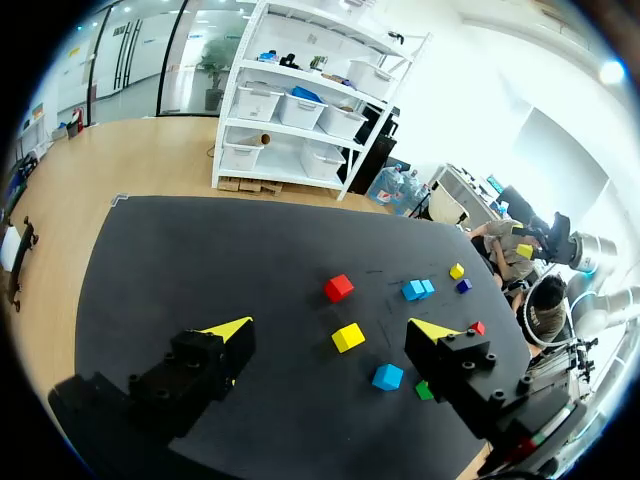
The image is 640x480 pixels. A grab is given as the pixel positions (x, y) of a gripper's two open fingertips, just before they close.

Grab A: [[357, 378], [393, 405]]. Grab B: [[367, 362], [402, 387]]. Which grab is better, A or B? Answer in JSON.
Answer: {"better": "B", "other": "slips"}

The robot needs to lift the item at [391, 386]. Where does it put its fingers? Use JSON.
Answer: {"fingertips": [[366, 363], [399, 393]]}

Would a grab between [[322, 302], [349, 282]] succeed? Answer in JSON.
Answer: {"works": true}

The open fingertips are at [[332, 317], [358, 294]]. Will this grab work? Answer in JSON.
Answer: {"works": false, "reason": "slips"}

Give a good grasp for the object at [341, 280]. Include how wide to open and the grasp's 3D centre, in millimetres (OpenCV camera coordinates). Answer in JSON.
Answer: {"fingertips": [[323, 276], [348, 306]], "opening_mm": 64, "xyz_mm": [10, 76, 338]}

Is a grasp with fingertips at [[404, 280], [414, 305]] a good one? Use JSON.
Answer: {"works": true}

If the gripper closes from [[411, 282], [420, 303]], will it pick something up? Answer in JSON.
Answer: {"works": true}

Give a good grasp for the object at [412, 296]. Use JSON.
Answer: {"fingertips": [[402, 281], [430, 299]]}

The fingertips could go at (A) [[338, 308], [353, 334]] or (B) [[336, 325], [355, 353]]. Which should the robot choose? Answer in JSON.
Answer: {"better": "B", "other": "finger_hits_object"}

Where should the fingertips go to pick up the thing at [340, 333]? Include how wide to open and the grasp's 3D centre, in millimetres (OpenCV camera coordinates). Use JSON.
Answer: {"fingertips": [[327, 322], [362, 356]], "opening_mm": 75, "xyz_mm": [23, 139, 286]}

